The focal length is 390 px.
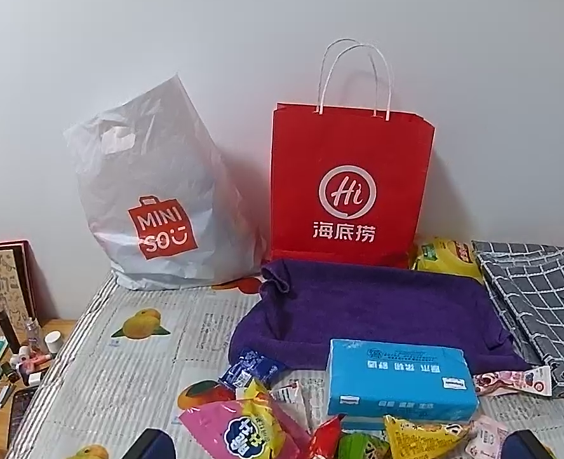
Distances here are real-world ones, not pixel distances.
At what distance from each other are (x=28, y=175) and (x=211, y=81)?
0.43m

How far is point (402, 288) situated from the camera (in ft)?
1.97

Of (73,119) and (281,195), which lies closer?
(281,195)

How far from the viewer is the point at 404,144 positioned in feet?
1.75

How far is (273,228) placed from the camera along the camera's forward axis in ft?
2.02

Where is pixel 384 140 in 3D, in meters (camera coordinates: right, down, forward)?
(0.140, -0.130, 0.536)

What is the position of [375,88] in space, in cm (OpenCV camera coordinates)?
(14.9, -24.7, 62.7)

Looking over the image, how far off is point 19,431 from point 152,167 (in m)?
0.37

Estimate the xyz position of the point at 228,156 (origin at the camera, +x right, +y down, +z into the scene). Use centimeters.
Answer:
(-9.5, -13.1, 68.5)

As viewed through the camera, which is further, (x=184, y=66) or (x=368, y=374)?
(x=184, y=66)

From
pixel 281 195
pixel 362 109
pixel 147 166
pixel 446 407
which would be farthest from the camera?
pixel 362 109

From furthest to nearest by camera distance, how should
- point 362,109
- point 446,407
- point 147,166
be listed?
point 362,109 → point 147,166 → point 446,407

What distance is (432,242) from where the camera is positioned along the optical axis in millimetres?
667

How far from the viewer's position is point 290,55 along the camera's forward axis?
0.61 metres

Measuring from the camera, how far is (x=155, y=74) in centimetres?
63.1

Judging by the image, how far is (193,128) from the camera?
0.52m

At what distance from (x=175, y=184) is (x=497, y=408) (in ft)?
1.66

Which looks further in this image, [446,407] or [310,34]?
[310,34]

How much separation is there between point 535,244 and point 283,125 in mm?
520

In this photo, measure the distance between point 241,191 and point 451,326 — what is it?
42.5 centimetres

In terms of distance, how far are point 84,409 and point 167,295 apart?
24.2 centimetres

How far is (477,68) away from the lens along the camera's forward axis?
594 millimetres

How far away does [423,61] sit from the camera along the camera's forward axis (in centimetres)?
60.2
